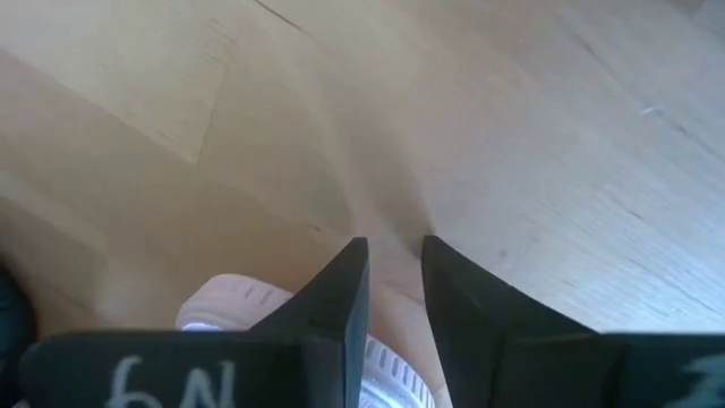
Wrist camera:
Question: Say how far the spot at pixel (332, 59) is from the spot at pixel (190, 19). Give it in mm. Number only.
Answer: 36

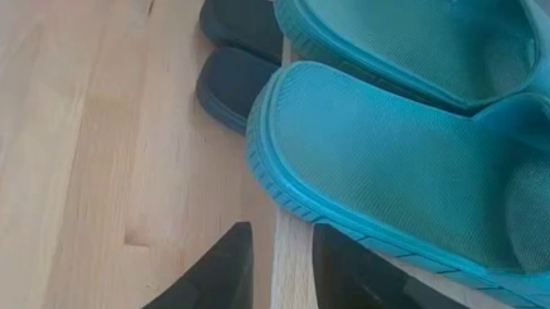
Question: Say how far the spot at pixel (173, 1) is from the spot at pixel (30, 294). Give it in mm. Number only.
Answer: 319

